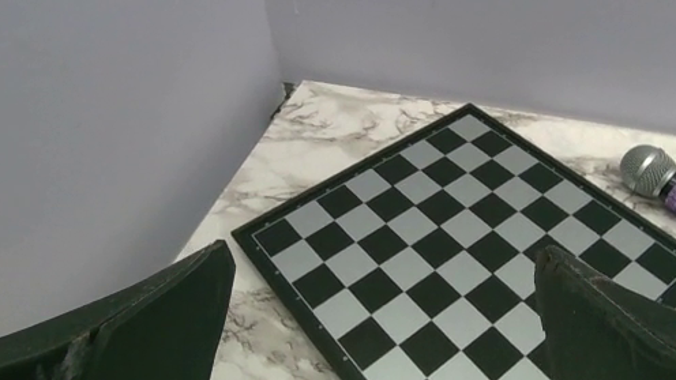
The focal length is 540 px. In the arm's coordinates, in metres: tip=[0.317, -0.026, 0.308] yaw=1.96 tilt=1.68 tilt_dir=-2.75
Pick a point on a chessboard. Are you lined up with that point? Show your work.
Chessboard: pixel (398, 260)
Where the gripper would land, going straight down: below the picture
Gap right in the picture ≈ 0.002 m
Gap up in the picture ≈ 0.211 m
Picture right, in the arm's axes = (cos(yaw), sin(yaw)) = (cos(1.96), sin(1.96)) = (-0.379, 0.925)
Picture up, in the arm's axes = (-sin(yaw), cos(yaw)) = (-0.925, -0.379)
Move = gap right × picture right + gap up × picture up = 0.002 × (-0.379, 0.925) + 0.211 × (-0.925, -0.379) = (-0.196, -0.078) m
Goal = tip + move = (0.317, -0.026) + (-0.196, -0.078) = (0.121, -0.104) m
Distance to move = √((-0.196)² + (-0.078)²) = 0.211 m
Lined up (within 0.02 m)? 0.211 ≥ 0.02, so no
